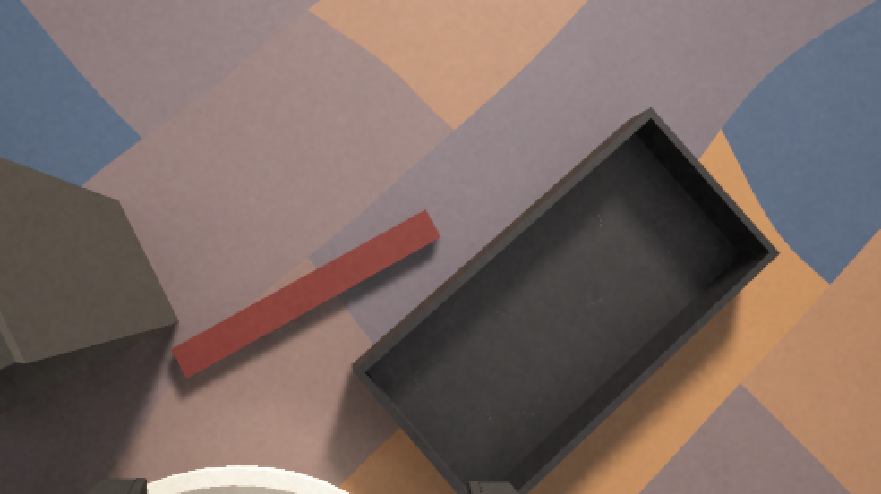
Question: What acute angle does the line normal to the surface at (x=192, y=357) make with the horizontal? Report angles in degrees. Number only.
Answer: 90

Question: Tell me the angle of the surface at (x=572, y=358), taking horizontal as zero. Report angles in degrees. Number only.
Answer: 0

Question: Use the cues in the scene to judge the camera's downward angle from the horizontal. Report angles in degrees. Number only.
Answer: 81

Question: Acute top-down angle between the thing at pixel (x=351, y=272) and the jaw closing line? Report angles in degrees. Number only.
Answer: 30

